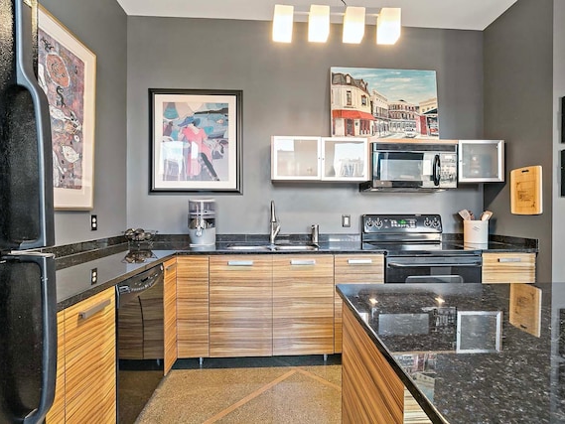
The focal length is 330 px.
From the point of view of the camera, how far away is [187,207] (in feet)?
9.84

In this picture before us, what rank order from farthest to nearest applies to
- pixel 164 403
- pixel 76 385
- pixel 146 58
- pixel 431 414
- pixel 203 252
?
1. pixel 146 58
2. pixel 203 252
3. pixel 164 403
4. pixel 76 385
5. pixel 431 414

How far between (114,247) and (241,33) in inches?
86.0

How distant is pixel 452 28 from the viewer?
124 inches

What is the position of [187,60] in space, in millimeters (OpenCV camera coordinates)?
(-869, -1386, 2987)

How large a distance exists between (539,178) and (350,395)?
227 cm

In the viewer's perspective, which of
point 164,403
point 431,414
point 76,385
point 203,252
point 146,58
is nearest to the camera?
point 431,414

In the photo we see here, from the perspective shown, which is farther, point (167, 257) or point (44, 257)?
point (167, 257)

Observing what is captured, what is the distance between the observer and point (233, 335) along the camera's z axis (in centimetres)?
250

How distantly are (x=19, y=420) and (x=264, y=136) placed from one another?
270cm

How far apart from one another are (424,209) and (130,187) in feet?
9.03

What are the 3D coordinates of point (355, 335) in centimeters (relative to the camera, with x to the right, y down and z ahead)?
(25, 42, 111)

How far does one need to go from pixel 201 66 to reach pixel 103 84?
0.86 metres

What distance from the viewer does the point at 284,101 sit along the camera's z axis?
305 cm

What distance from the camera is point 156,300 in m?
1.99

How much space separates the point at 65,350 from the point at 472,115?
142 inches

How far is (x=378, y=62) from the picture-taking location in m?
3.12

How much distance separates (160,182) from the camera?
2.96 meters

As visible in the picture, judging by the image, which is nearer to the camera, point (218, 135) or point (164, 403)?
point (164, 403)

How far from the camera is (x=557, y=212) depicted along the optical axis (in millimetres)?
2341

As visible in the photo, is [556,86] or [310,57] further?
[310,57]

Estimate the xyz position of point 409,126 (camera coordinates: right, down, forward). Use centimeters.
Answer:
(119, -80, 308)

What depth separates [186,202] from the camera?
300cm
